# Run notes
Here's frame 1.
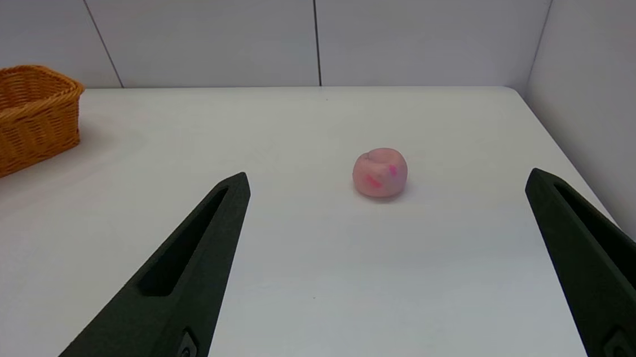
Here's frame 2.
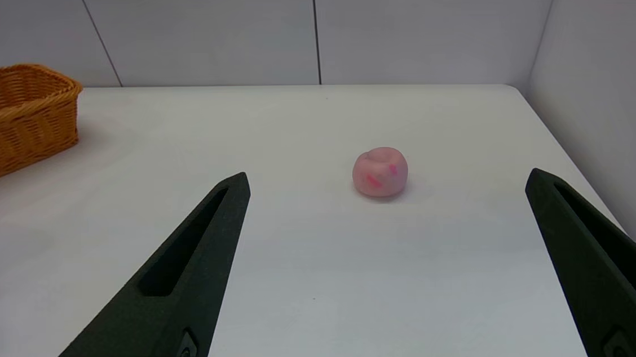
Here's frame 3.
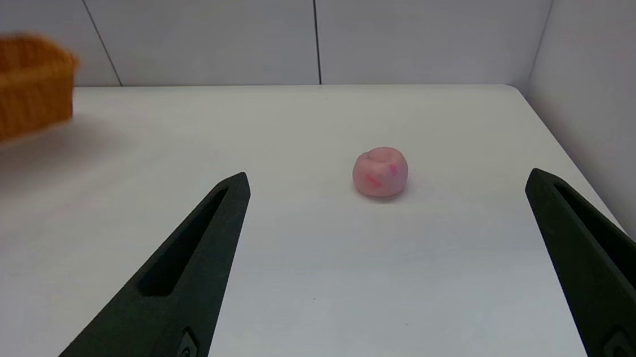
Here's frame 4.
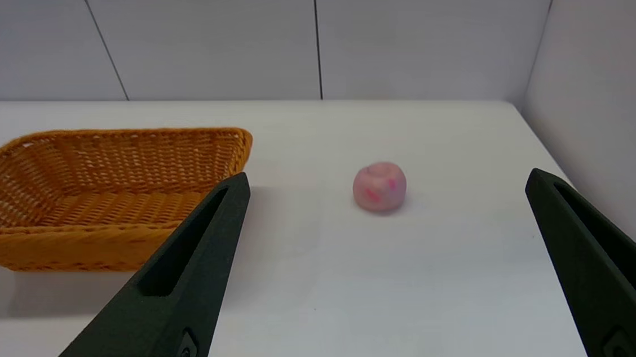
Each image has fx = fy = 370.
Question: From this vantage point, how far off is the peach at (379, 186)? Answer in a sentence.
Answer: The range from the camera to the peach at (379, 186) is 407 mm.

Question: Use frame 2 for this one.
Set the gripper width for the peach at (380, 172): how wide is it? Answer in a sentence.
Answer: To grasp the peach at (380, 172), the gripper must open about 61 mm.

